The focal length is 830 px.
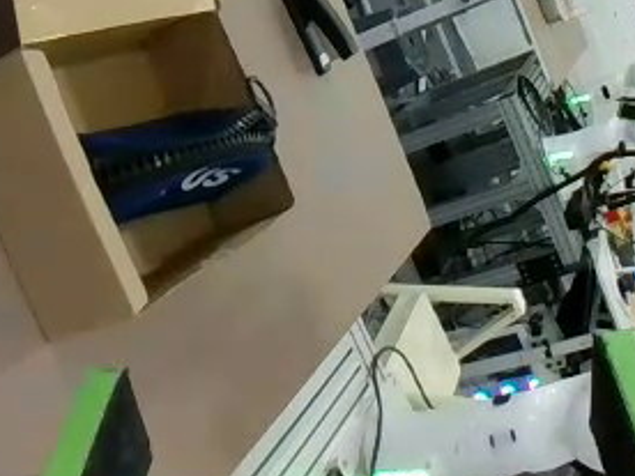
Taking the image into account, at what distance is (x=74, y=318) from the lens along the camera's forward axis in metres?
0.54

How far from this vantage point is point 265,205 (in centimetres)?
71.9

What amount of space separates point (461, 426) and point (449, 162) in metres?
2.00

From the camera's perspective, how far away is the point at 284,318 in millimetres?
811

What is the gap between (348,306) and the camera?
93.0 centimetres

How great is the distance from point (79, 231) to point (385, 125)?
27.78 inches

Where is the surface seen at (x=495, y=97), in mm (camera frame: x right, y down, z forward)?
(594, -462, 2716)

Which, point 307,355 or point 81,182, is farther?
point 307,355

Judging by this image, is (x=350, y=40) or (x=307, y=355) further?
(x=350, y=40)

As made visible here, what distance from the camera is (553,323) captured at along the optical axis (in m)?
2.94

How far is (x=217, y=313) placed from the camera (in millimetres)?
724

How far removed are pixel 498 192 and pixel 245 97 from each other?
2044 millimetres

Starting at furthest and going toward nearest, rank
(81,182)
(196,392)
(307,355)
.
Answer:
(307,355) → (196,392) → (81,182)

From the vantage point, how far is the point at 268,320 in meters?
0.79

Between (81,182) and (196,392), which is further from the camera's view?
(196,392)

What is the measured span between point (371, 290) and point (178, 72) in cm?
38.4

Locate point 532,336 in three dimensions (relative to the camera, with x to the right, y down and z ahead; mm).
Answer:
(742, 354, 2838)

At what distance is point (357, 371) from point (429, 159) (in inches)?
75.67

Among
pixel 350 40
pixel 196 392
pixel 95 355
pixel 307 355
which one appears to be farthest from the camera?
pixel 350 40

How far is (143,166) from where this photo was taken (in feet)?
1.96

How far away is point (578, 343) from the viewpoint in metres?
2.71

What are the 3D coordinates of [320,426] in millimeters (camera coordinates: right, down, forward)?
(3, 245, 1066)

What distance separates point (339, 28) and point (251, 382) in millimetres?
484
